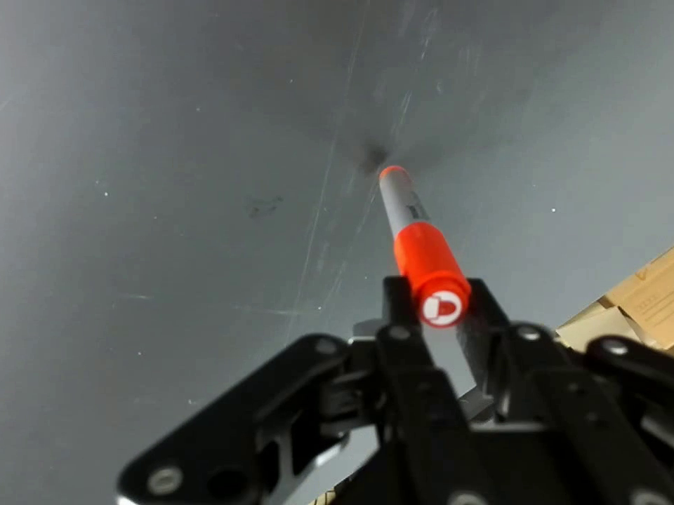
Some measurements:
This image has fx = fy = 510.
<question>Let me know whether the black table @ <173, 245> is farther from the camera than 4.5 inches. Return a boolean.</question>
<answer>true</answer>
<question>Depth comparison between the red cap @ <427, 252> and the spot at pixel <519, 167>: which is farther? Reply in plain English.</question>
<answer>In terms of distance to the camera, between the red cap @ <427, 252> and the spot at pixel <519, 167> the larger belongs to the spot at pixel <519, 167>.</answer>
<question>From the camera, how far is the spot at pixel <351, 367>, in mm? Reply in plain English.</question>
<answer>From where the picture was taken, the spot at pixel <351, 367> is about 122 millimetres away.</answer>
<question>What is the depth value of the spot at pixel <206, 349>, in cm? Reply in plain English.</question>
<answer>In camera coordinates, the spot at pixel <206, 349> has a depth of 32.9 centimetres.</answer>
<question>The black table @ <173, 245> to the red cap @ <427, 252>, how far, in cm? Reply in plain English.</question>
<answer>The vector from the black table @ <173, 245> to the red cap @ <427, 252> has a length of 15.7 centimetres.</answer>
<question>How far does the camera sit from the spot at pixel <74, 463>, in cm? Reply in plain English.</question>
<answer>The distance from the camera to the spot at pixel <74, 463> is 36.0 centimetres.</answer>
